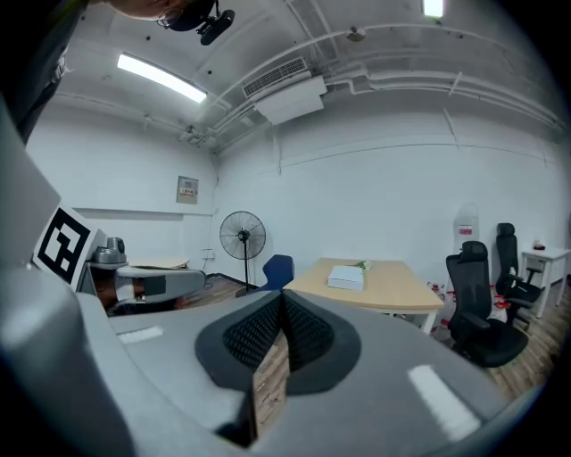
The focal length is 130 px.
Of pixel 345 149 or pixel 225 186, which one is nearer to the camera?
pixel 345 149

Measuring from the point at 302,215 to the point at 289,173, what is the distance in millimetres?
659

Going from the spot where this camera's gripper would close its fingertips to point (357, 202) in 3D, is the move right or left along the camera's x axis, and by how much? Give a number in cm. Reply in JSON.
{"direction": "right", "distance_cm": 86.6}

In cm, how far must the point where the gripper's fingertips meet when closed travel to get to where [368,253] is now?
164.8

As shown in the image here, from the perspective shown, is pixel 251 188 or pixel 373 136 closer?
pixel 373 136

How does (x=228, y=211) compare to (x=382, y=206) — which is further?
(x=228, y=211)

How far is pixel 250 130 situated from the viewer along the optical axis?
211.5 centimetres

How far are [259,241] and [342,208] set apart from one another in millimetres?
1261

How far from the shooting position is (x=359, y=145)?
4.660ft

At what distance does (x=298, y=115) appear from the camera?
1623 millimetres

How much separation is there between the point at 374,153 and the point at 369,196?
55.1cm

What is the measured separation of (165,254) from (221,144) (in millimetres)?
2479

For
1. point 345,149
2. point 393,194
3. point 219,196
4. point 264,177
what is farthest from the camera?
point 219,196

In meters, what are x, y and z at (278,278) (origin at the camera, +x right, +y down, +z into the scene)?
(-0.062, 0.620, 1.508)

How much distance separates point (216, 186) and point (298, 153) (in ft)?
6.563

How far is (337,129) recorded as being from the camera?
155.8 centimetres

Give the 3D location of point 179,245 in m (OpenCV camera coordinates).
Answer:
(-2.021, 0.410, 2.223)

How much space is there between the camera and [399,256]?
47.95 inches

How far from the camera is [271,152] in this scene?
2.071 metres

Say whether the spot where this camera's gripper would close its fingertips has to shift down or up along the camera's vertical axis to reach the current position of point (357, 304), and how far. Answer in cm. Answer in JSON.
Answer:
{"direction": "down", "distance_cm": 38.8}

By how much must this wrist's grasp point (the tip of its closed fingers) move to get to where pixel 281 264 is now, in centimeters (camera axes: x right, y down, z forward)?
(-2.4, 41.5, 143.8)

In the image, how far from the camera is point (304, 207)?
1.798 metres

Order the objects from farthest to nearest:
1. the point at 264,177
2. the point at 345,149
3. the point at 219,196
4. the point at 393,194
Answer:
the point at 219,196, the point at 264,177, the point at 345,149, the point at 393,194

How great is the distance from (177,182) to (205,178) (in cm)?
62.9

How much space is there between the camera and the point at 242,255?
6.914 ft

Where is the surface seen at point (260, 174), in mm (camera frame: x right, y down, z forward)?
(-390, -848, 2180)

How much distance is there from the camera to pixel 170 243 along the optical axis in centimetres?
207.7
